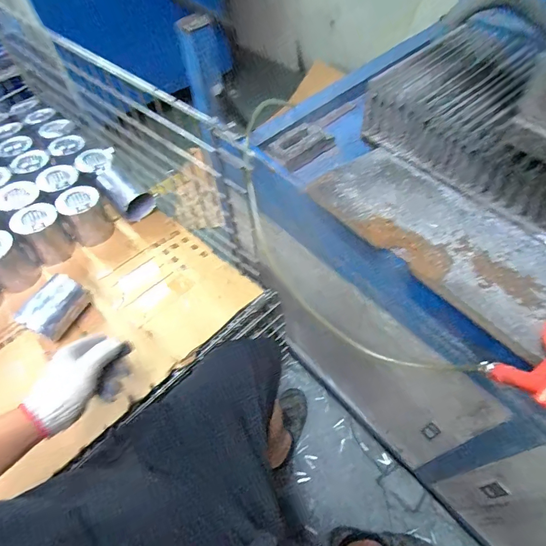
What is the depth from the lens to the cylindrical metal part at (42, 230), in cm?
86.7
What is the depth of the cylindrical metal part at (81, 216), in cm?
90.0
